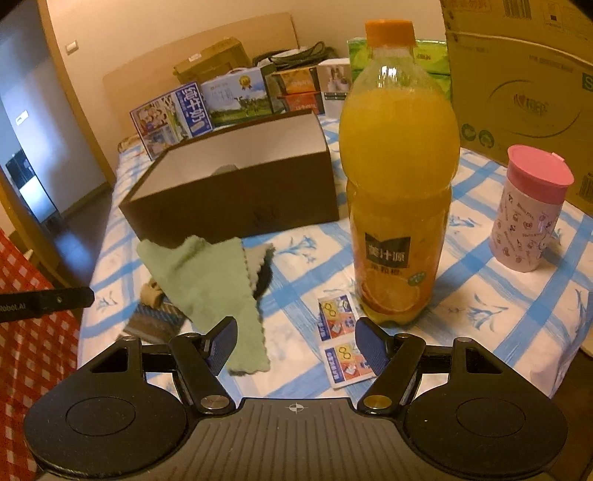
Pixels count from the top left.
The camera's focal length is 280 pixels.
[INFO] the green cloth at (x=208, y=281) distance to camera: 341 millimeters
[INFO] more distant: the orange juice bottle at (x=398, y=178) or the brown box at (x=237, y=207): the brown box
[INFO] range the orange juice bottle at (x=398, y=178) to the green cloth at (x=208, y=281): 266 millimeters
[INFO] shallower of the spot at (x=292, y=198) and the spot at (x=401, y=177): the spot at (x=401, y=177)
